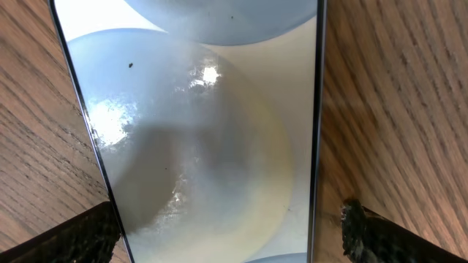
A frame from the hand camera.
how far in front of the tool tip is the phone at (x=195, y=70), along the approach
It's 0.6 cm.

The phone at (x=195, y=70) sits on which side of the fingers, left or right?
It's left for the phone at (x=195, y=70).

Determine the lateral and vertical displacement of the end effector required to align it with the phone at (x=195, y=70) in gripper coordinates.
Shift 1.2 cm left and 5.6 cm up.

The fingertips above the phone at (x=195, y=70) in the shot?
No.

